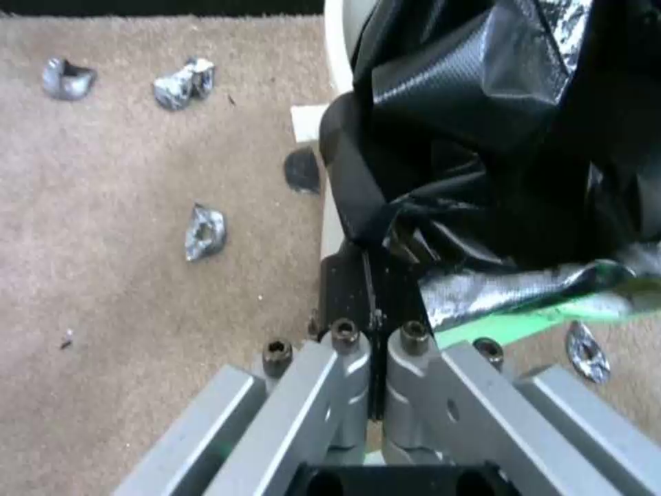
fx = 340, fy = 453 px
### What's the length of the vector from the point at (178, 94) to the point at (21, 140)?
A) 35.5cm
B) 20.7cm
B)

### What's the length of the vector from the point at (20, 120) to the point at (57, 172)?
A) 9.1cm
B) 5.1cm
A)

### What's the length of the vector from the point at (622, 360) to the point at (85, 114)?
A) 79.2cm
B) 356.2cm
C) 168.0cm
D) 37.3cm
A)

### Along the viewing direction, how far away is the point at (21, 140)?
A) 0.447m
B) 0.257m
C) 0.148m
A)

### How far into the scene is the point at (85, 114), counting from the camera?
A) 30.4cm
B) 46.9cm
B)

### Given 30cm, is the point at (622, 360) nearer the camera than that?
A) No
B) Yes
A)

